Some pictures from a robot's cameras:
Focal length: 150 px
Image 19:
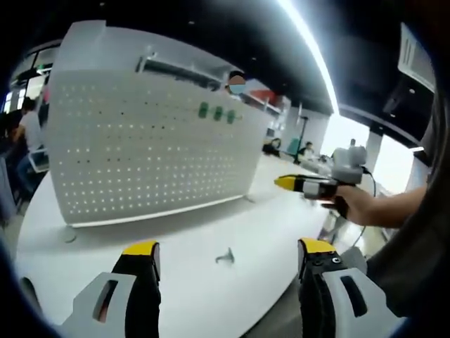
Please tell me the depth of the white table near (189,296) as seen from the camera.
Approximately 20.4 centimetres.

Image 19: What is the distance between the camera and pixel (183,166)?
40.1 centimetres, roughly.

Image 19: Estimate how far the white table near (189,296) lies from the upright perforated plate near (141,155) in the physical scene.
Somewhere around 31.9 centimetres.

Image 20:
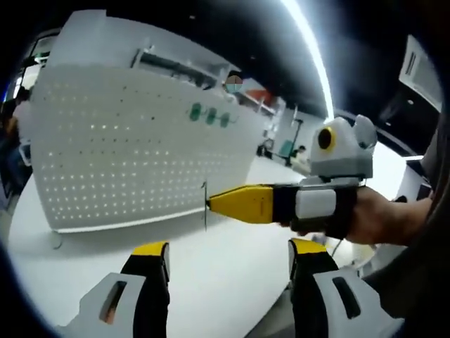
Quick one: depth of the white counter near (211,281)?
It's about 26.5 centimetres away.

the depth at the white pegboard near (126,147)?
Somewhere near 25.6 centimetres.

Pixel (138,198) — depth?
It's roughly 32.3 centimetres from the lens.

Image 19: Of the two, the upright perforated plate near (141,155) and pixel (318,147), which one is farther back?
Pixel (318,147) is farther.

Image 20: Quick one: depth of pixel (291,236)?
It's 50.9 centimetres away.

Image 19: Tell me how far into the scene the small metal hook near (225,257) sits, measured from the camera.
It's roughly 32.3 centimetres from the lens.

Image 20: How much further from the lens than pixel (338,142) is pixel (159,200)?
Around 25.8 centimetres deeper.

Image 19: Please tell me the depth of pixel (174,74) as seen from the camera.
217.2 centimetres.

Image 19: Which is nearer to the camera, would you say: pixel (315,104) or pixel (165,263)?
Pixel (165,263) is nearer the lens.

